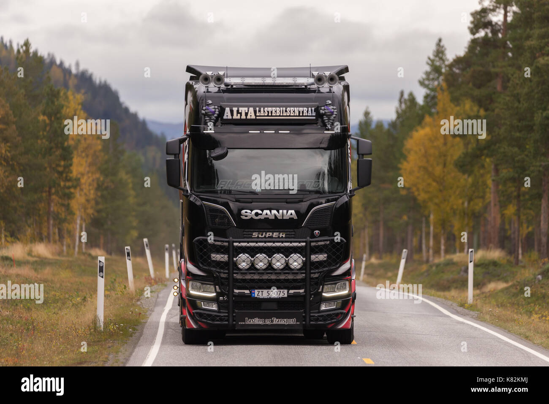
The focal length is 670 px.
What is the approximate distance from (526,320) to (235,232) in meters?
9.19

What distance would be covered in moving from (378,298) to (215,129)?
11.6 meters

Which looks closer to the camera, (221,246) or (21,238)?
(221,246)

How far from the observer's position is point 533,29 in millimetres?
29047

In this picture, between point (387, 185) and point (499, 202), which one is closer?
point (499, 202)

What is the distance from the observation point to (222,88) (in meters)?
11.0

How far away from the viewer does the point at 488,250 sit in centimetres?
3800

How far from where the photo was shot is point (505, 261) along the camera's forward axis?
3431 cm

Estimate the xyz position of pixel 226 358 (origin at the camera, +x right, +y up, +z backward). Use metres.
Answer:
(-0.67, -2.21, -9.49)

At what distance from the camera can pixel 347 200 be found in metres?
10.4

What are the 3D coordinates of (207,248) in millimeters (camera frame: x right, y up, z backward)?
(-1010, -705, -10188)

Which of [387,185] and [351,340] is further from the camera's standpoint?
[387,185]

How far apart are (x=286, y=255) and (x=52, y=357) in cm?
373

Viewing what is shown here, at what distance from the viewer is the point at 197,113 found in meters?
10.7

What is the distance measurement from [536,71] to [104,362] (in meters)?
23.8

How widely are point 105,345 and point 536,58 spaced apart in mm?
24741

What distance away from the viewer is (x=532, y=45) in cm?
2717

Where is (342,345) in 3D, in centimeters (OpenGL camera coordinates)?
(111, -235, -1098)

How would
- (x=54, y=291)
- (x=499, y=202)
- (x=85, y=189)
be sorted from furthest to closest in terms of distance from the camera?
1. (x=85, y=189)
2. (x=499, y=202)
3. (x=54, y=291)

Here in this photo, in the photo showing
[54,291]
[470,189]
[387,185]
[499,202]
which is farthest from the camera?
[387,185]

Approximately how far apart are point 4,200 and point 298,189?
3186 cm

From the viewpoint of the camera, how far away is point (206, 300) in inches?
404

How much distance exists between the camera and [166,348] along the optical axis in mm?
10391
